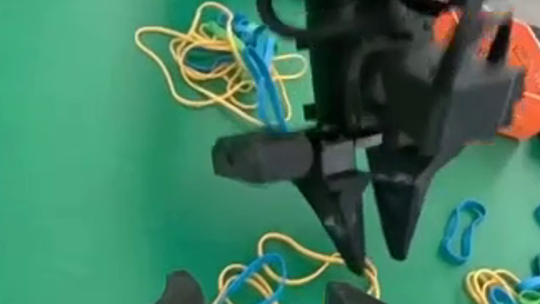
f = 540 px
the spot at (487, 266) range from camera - 42 centimetres
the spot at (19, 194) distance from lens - 30 centimetres
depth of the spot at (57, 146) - 33 centimetres
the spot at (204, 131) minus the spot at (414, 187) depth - 7 centimetres
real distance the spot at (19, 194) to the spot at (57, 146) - 5 centimetres
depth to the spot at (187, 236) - 33 centimetres
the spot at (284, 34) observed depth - 33 centimetres
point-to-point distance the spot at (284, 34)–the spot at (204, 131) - 10 centimetres
